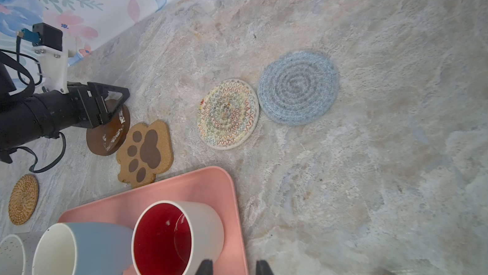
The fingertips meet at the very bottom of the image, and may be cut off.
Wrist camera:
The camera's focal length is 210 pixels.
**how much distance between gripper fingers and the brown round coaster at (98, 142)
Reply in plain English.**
The brown round coaster at (98, 142) is located 43.9cm from the end effector's fingertips.

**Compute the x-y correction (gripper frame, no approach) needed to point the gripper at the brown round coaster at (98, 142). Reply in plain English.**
The alignment correction needed for the brown round coaster at (98, 142) in the gripper frame is 28.4cm to the left and 8.5cm down.

